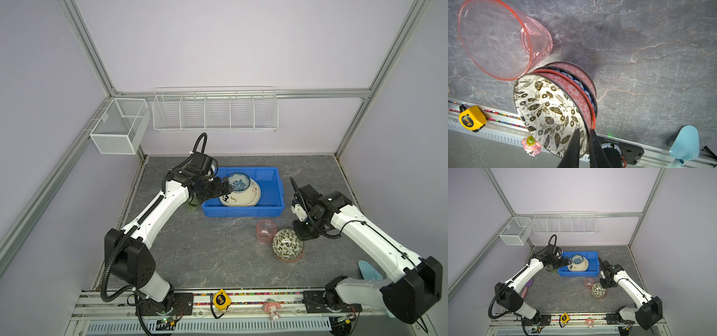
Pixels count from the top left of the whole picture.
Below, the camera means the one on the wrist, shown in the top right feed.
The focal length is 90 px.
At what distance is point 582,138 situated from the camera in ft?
0.35

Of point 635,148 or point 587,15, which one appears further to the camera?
point 635,148

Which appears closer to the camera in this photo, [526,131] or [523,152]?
[526,131]

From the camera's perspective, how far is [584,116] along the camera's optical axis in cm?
9.1

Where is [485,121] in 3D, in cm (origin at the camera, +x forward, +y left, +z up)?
(27.6, 28.9, -11.1)

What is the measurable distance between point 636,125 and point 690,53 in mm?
185

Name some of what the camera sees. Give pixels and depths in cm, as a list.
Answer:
- red floral-sided bowl (576, 88): 10.2 cm

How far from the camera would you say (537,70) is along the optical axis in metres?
0.12

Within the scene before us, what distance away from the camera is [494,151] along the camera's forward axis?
34.1 cm

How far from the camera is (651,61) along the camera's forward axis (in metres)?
0.19

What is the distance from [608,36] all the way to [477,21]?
18.4cm

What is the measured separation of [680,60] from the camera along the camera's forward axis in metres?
0.18

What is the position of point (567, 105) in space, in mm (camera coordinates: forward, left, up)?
(162, 29, -39)

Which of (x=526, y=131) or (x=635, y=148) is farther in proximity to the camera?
(x=526, y=131)

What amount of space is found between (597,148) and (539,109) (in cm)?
11.6

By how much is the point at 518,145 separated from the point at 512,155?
7.1 centimetres

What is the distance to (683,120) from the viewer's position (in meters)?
0.23

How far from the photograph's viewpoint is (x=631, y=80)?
0.668 feet
